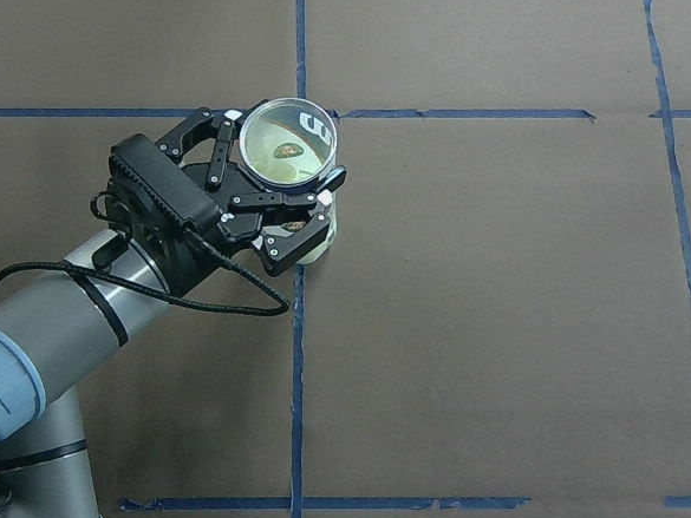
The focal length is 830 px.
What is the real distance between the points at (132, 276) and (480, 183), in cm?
42.9
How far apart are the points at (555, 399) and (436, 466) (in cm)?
13.3
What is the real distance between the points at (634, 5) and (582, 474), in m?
0.526
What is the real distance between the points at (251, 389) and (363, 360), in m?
0.112
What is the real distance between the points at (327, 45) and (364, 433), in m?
0.426
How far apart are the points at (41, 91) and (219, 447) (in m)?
0.430
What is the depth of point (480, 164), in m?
0.883
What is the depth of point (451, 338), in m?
0.813
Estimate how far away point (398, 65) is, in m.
0.922
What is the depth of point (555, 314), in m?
0.821
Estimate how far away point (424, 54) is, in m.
0.928
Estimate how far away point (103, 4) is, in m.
0.942
